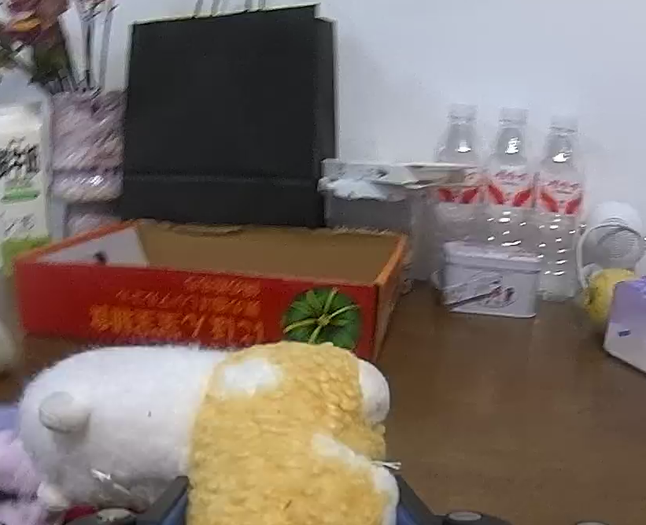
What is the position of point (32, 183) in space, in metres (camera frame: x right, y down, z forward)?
(-0.382, -0.117, 0.709)

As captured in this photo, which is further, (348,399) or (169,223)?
(169,223)

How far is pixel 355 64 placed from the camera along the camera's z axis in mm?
727

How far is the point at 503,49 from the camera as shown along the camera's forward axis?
678 millimetres

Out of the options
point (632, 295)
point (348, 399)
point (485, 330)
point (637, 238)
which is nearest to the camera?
point (348, 399)

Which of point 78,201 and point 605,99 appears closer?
point 605,99

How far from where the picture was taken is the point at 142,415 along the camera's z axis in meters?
0.15

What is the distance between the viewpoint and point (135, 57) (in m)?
0.68

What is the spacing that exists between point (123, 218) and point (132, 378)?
603mm

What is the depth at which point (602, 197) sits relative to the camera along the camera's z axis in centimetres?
68.0

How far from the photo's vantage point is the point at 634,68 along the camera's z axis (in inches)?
25.15

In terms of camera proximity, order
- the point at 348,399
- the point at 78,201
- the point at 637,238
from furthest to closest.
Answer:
1. the point at 78,201
2. the point at 637,238
3. the point at 348,399

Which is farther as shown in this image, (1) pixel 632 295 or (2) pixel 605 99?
(2) pixel 605 99

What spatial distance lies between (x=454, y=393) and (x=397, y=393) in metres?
0.04

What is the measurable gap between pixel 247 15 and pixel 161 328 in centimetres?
38.9

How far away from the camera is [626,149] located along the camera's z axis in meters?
0.66

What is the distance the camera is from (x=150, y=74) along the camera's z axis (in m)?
0.68

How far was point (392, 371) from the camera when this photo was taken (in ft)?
1.45

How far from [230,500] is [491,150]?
65.8 centimetres

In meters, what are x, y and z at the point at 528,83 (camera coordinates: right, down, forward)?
(0.255, -0.230, 0.679)

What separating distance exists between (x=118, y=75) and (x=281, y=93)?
1.033ft

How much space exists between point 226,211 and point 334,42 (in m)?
0.26

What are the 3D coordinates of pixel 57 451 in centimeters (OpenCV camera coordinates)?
(-7.4, 5.1, 14.4)
